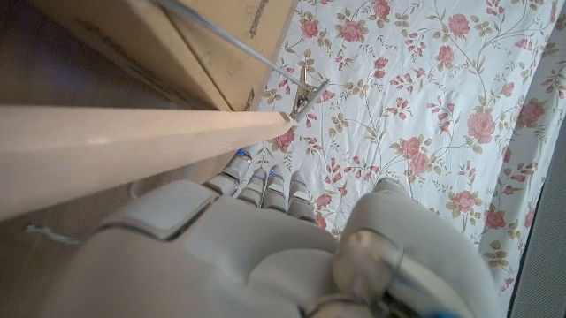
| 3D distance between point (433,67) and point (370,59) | 182 mm |
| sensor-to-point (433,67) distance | 559 mm |
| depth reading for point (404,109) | 554 mm |
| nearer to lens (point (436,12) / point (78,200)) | point (78,200) |
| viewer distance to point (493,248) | 557 mm |
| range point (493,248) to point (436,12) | 642 mm |
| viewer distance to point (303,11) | 551 mm |
